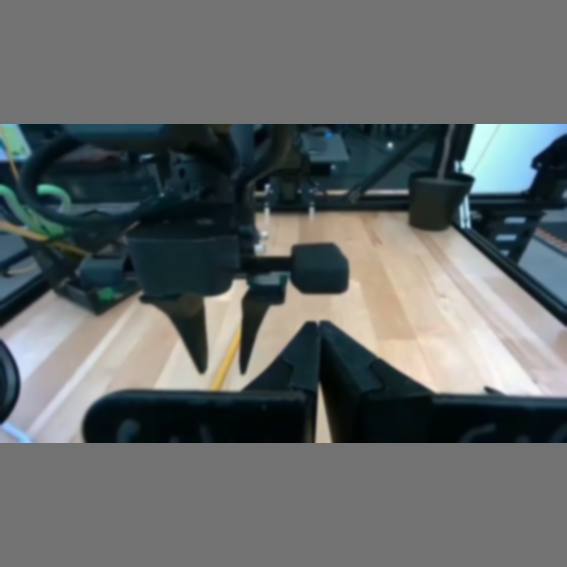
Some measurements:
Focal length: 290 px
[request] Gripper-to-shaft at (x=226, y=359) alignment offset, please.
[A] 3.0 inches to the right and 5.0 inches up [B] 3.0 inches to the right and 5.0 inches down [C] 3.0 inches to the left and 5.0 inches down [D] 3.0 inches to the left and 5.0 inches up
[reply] C
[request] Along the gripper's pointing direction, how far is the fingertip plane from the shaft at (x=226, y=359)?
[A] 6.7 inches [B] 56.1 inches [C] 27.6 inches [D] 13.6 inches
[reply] A
